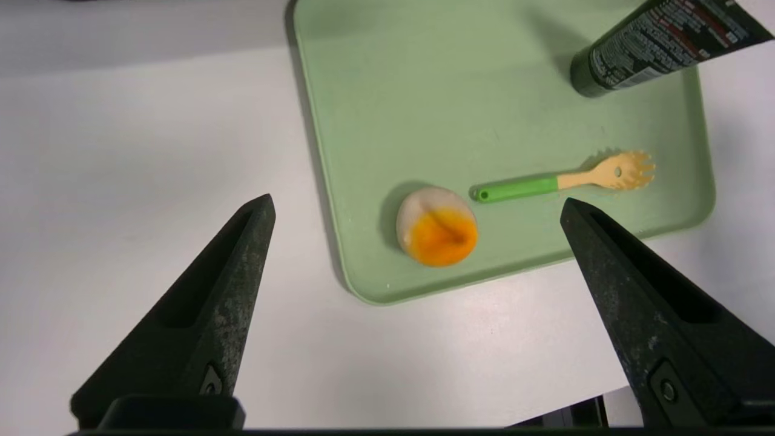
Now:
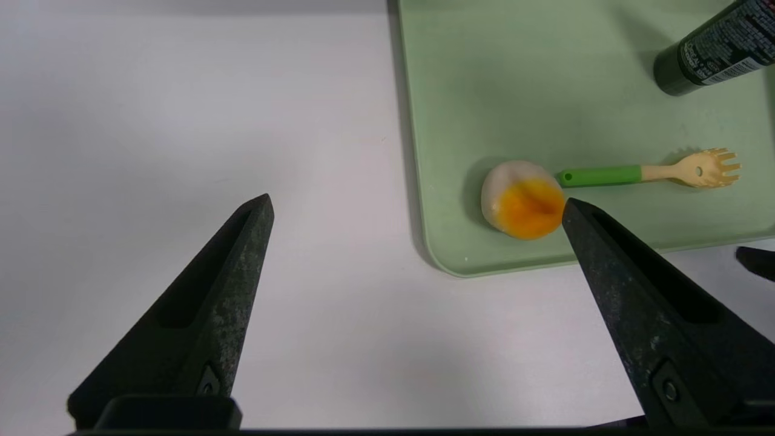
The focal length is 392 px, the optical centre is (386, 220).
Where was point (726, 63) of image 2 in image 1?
[630, 71]
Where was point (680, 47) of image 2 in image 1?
[590, 54]
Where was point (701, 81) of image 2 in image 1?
[612, 87]
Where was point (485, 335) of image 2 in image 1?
[412, 356]
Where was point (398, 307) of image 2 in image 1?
[325, 339]
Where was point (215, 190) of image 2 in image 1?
[127, 248]
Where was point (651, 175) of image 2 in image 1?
[568, 184]
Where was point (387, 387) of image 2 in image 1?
[321, 415]
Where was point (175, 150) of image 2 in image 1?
[79, 212]
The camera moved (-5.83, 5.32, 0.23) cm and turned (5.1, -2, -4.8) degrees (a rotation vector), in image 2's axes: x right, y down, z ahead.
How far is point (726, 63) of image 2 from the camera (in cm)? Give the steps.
Same point in image 1: (630, 71)
Lens distortion: small
With the camera's turn undone = (630, 71) rotated by (-5.1, 2, 4.8) degrees = (653, 128)
Parallax in x = 653 - 726 = -73 px
Pixels from centre = 653 - 386 = 267 px
Depth = (focal length × move right - pixels from centre × move ahead) / parallax = (392 × (-5.83) - 267 × 0.23) / (-73) = (-2285.36 - 61.41) / (-73) = -2346.77 / (-73) = 32.1 cm
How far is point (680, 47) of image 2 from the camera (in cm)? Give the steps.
Same point in image 1: (590, 54)
Lens distortion: small
With the camera's turn undone = (590, 54) rotated by (-5.1, 2, 4.8) degrees = (613, 109)
Parallax in x = 613 - 680 = -67 px
Pixels from centre = 613 - 386 = 227 px
Depth = (focal length × move right - pixels from centre × move ahead) / parallax = (392 × (-5.83) - 227 × 0.23) / (-67) = (-2285.36 - 52.21) / (-67) = -2337.57 / (-67) = 34.9 cm
